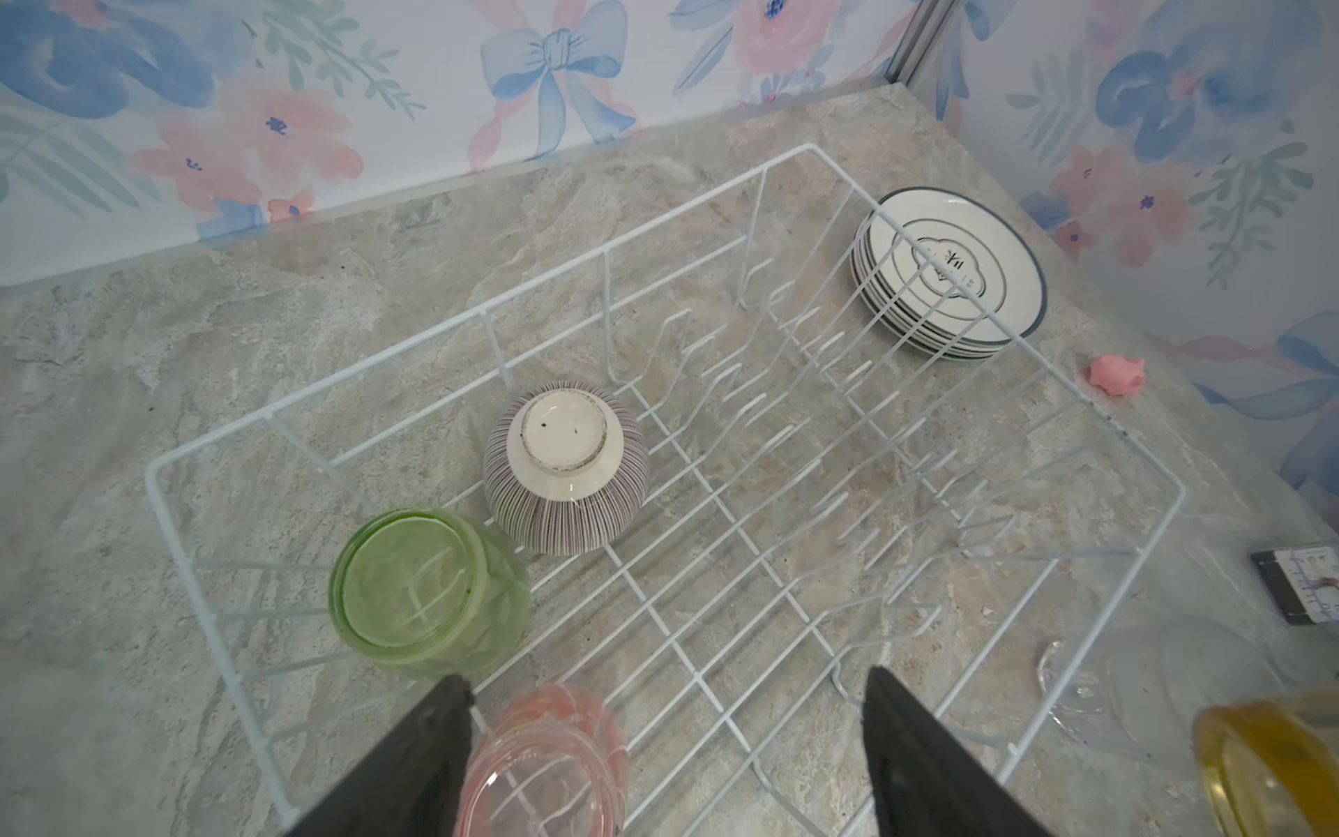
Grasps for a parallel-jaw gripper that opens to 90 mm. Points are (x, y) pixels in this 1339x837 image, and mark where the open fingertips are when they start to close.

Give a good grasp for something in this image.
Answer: [[414, 692], [465, 514]]

